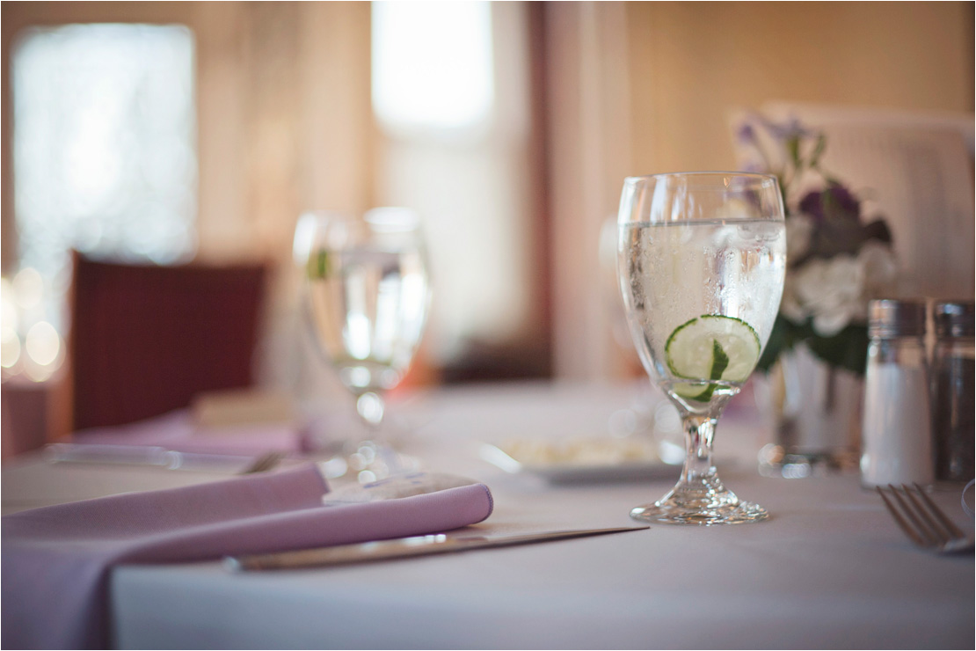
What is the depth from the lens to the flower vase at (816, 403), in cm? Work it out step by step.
Edge pixels: (804, 345), (804, 477)
Actual size across the line of sight: about 12.5 cm
Size in pixels = 477 - 345 = 132 px
Focal length: about 870 px
Distance = focal length * actual size / size in pixels = 870 * 12.5 / 132 = 82.4 cm
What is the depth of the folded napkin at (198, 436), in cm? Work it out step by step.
Edge pixels: (73, 434), (300, 449)
Actual size across the line of sight: about 24.7 cm
Size in pixels = sqrt((300 - 73)^2 + (449 - 434)^2) = 227 px
Distance = focal length * actual size / size in pixels = 870 * 24.7 / 227 = 94.7 cm
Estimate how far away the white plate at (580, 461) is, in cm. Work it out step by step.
Edge pixels: (482, 460), (684, 453)
Actual size across the line of sight: about 16.9 cm
Size in pixels = sqrt((684 - 482)^2 + (460 - 453)^2) = 202 px
Distance = focal length * actual size / size in pixels = 870 * 16.9 / 202 = 72.8 cm
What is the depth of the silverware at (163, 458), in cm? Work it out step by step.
Edge pixels: (43, 452), (278, 464)
Actual size across the line of sight: about 23.0 cm
Size in pixels = sqrt((278 - 43)^2 + (464 - 452)^2) = 235 px
Distance = focal length * actual size / size in pixels = 870 * 23.0 / 235 = 85.1 cm
